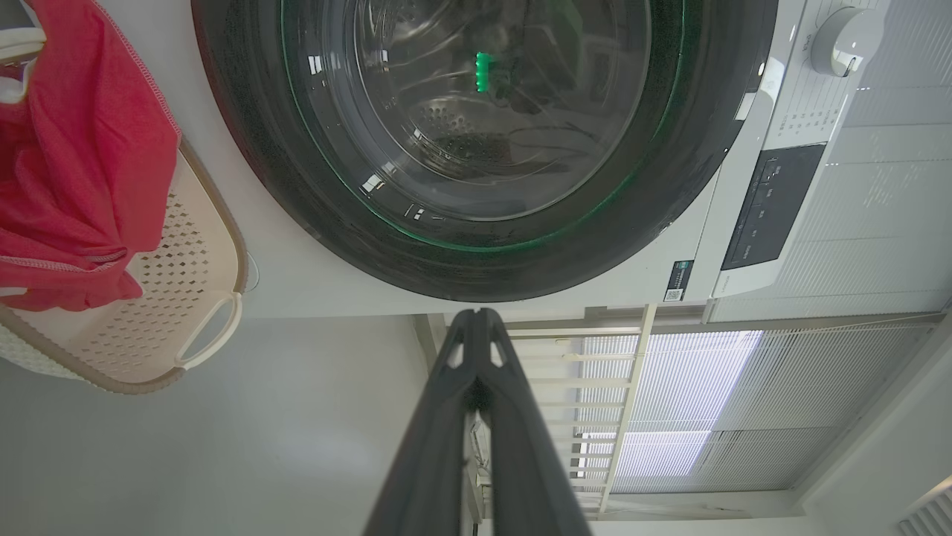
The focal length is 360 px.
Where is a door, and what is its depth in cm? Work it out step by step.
Location: (669, 208)
Opposite edges: (242, 151), (728, 151)
Span in the image = 728 − 242 = 486 px
Physical span ≈ 46.0 cm
Distance = focal length × physical span / span in the image = 360 × 46.0 / 486 = 34.1 cm
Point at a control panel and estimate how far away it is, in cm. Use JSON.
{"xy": [774, 208], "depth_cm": 42.3}
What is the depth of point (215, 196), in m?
0.411
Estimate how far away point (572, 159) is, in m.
0.393
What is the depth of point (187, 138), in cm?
38.5
